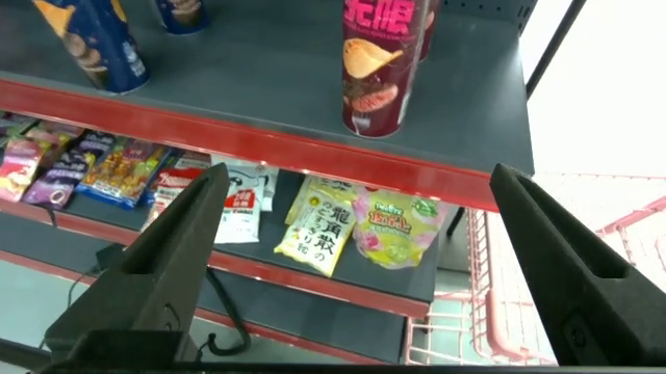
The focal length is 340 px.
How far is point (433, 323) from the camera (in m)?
1.103
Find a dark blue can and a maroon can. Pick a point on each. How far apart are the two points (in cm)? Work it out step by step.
Dark blue can: at (183, 17), depth ≈ 44.9 cm
Maroon can: at (382, 22), depth ≈ 24.8 cm
Difference across the image ≈ 25.3 cm
Depth difference = 44.9 - 24.8 = 20.1 cm
Distance = √(difference across the image² + depth difference²) = √(25.3² + 20.1²) = 32.3 cm
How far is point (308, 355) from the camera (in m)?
1.036
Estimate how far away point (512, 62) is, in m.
0.425
